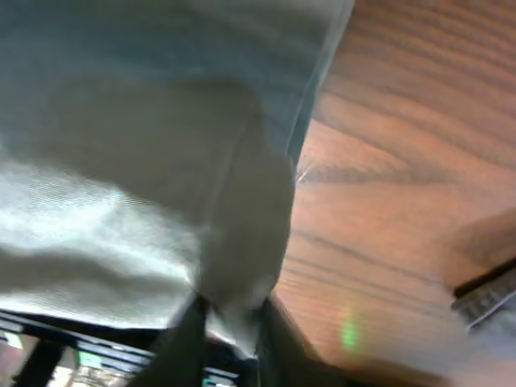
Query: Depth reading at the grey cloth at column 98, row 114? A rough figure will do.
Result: 14 cm
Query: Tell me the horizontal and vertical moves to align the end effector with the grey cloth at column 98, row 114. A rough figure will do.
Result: 5 cm left and 4 cm up
